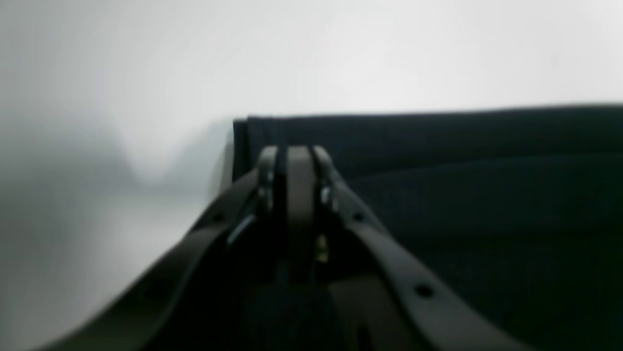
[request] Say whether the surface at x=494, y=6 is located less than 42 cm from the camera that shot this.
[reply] Yes.
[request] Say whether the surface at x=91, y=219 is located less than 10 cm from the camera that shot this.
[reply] No.
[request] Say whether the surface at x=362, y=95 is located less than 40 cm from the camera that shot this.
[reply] Yes.
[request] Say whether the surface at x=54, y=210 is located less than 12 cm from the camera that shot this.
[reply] No.
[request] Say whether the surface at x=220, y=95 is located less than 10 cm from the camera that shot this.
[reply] No.
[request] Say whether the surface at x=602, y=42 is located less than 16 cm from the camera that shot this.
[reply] No.
